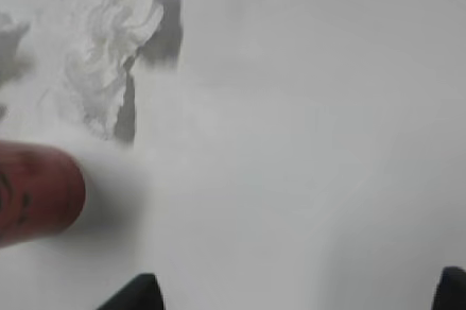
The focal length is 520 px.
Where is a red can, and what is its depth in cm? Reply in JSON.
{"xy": [13, 197], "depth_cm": 22.4}
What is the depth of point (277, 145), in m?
0.31
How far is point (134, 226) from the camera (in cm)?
31.1
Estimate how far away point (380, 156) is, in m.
0.31
